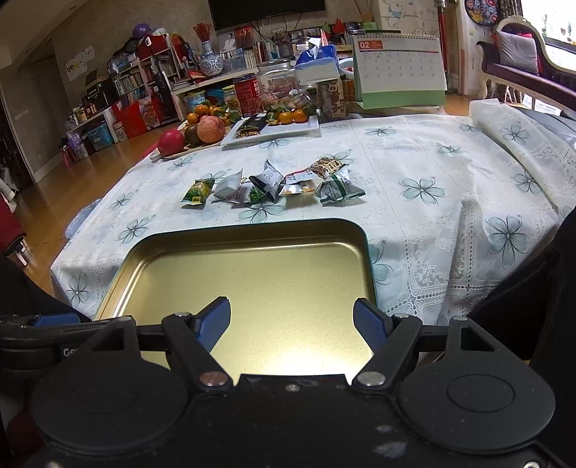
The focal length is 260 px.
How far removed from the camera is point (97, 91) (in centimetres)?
229.0

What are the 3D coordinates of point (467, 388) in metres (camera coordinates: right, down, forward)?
(0.040, 0.035, 0.045)

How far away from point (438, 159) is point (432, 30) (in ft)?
8.905

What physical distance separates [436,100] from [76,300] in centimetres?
98.7

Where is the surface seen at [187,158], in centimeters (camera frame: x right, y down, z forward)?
(-28.5, -20.4, 65.2)

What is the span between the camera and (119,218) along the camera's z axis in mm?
490

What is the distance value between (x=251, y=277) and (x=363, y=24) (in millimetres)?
2994

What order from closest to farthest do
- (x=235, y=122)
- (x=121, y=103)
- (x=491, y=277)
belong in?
(x=491, y=277) → (x=235, y=122) → (x=121, y=103)

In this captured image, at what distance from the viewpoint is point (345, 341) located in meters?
0.224

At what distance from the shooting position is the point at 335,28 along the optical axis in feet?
7.402

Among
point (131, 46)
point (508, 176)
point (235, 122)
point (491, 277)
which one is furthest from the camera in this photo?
point (131, 46)

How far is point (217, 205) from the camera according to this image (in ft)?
1.466

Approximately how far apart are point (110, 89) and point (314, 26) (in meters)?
2.622

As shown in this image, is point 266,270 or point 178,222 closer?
point 266,270

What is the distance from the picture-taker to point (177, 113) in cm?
244.3

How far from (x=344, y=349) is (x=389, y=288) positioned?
100 mm

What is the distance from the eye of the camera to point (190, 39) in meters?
2.342

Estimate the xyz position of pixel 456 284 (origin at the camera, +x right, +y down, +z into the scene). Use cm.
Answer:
(20.6, 6.2, 29.4)

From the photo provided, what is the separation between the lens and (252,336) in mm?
245

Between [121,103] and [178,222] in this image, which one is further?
[121,103]

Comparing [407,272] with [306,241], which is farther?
[306,241]

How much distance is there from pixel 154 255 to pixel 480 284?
0.450m

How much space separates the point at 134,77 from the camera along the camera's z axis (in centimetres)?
244.2
